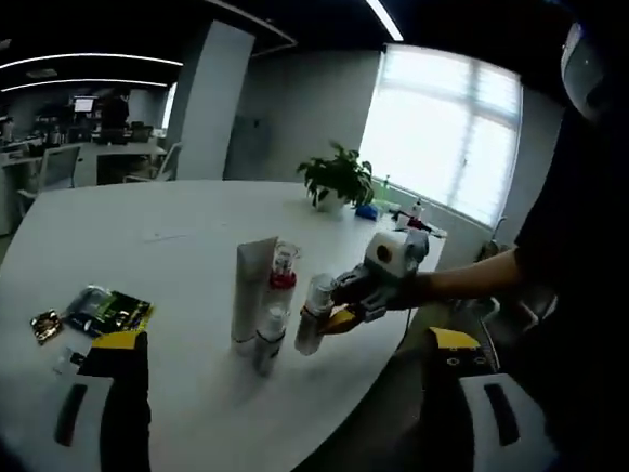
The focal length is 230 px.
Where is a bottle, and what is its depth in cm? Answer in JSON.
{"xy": [317, 307], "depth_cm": 24.8}
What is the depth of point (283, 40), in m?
2.76
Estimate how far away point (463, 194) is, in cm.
181.5
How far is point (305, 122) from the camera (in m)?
2.97
